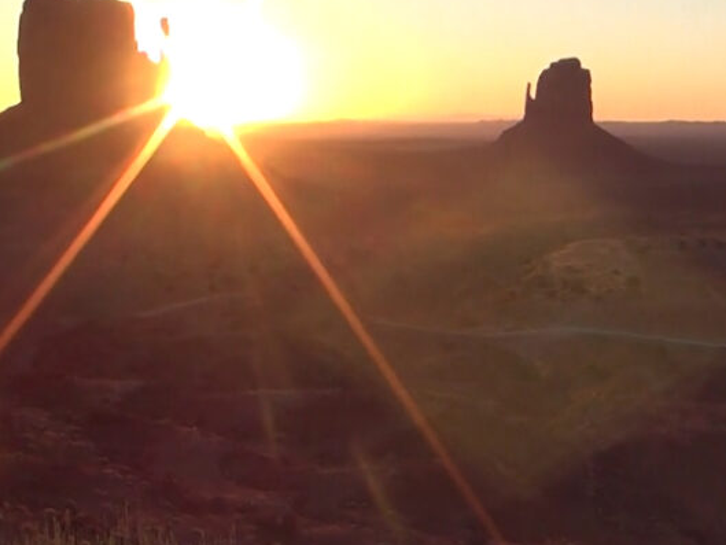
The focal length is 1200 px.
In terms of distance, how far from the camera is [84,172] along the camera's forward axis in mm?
61197

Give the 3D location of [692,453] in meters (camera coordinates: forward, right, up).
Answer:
(21.95, 6.09, -3.36)

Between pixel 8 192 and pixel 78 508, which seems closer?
pixel 78 508

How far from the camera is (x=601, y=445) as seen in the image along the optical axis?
22.7 m

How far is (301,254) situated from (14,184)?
17328 millimetres

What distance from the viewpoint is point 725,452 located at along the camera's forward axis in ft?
72.2

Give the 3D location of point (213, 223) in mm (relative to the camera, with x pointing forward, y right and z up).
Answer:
(55356, -6743, 2256)

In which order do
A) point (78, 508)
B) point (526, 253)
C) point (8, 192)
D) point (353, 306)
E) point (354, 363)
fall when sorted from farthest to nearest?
point (8, 192)
point (526, 253)
point (353, 306)
point (354, 363)
point (78, 508)

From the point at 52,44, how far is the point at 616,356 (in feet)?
165

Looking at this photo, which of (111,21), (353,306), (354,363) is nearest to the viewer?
(354,363)

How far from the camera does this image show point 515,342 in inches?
1235

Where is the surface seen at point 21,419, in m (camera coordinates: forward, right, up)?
(22.86, -6.23, -2.68)

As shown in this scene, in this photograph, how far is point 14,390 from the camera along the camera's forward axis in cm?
2654

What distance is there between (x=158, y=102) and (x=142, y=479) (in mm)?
57081

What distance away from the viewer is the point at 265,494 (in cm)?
1975

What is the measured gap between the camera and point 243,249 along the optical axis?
164ft

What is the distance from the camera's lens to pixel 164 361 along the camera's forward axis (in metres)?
30.2

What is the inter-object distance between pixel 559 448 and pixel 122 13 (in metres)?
57.2

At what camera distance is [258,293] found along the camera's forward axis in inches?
1581

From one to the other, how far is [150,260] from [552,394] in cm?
2359

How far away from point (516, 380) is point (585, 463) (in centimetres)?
679

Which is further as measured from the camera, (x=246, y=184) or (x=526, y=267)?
(x=246, y=184)

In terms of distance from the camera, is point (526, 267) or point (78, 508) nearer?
point (78, 508)
